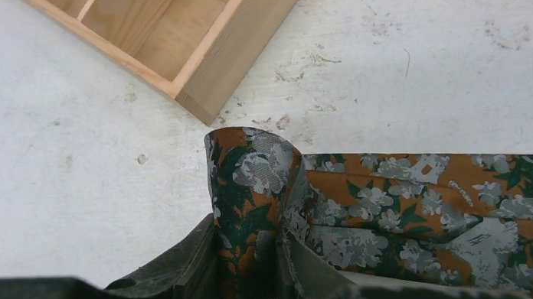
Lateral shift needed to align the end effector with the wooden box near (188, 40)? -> Left 4.6 cm
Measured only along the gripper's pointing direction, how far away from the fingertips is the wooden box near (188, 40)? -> 14.0 cm
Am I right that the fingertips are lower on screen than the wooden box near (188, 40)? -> Yes
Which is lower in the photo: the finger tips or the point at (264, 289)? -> The point at (264, 289)
